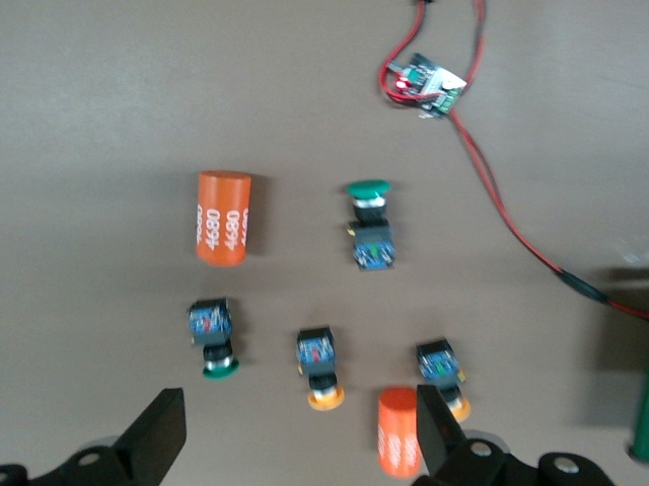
Judging by the camera view, is the orange cylinder located at x=224, y=189 within 5 inches of the gripper's fingertips, straight-line?
Options: Yes | No
Answer: No
In the picture, does the green-capped button located at x=363, y=189 sit to the left or to the right of the jaws of the gripper?
Options: right | left
Answer: right
